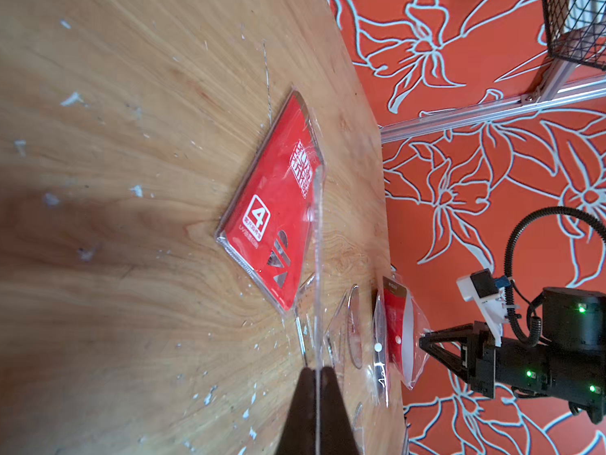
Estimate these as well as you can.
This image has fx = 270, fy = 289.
Q1. Depth of the spot at pixel (374, 143) from the viewer? Measure in cm. Number only.
A1. 63.6

Q2. Let me know the depth of the spot at pixel (23, 11). Measure in cm. Number only.
A2. 8.2

Q3. Depth of the spot at pixel (547, 174) from the viewer? Measure in cm. Number only.
A3. 62.8

Q4. Length of the straight line joining the spot at pixel (547, 174) and the spot at pixel (23, 11)? Measure in cm. Number only.
A4. 86.7

Q5. the spot at pixel (354, 360) vs the spot at pixel (91, 450), which is further away
A5. spot at pixel (354, 360)

Q6. Please tell me the depth of the spot at pixel (95, 99) as seen from the camera. Measure in cm. Number only.
A6. 9.7

